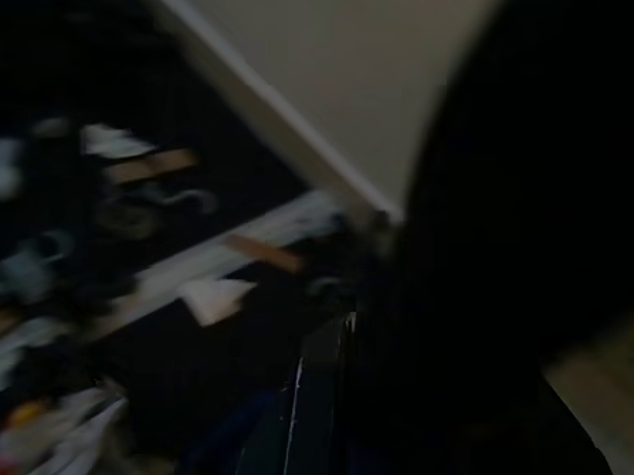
**Question:** what's the real distance pixel <366, 187> to pixel <115, 304>
Report lengths in inches.
**Answer:** 13.6 in

**Question:** Checking: how far is pixel <212, 294> from pixel <170, 139> in inches?
**Answer:** 10.3 in

**Question:** Tell me how far into the scene pixel <204, 180> sits, measured from the camera. Report lengths in inches.
**Answer:** 32.0 in

**Question:** Seen from the camera, which is farther off, pixel <160, 258> or pixel <170, 139>?
**Answer:** pixel <170, 139>

